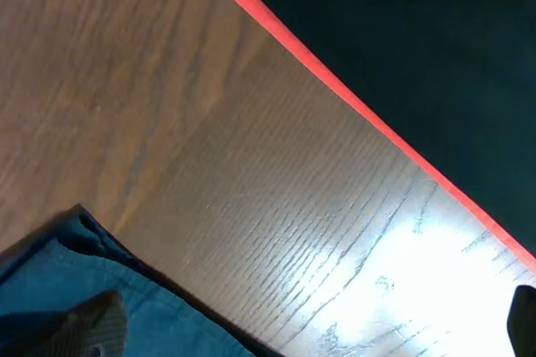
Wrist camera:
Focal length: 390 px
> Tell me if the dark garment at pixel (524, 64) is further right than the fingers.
yes
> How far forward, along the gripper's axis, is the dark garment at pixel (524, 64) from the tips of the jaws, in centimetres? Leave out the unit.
19.9
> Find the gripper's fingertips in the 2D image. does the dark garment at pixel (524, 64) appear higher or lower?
higher
